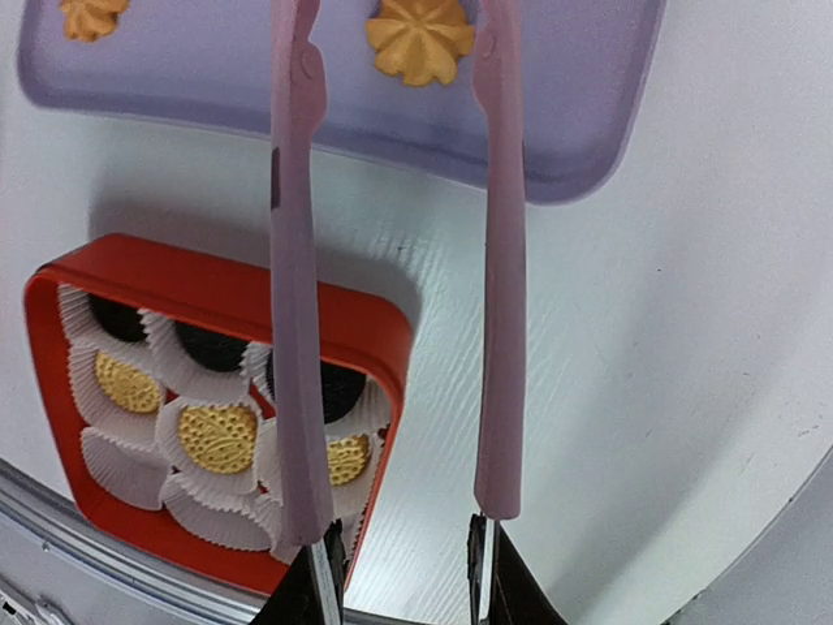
The gap from the gripper tips to the golden cookie at (215, 435) is around 17.3 centimeters.
The gap from the gripper tips to the tray at (186, 61) is around 20.5 centimeters.
The gap from the gripper tips to the orange box at (215, 293) is around 12.4 centimeters.
The gap from the gripper tips to the paper cup at (132, 474) is around 24.9 centimeters.
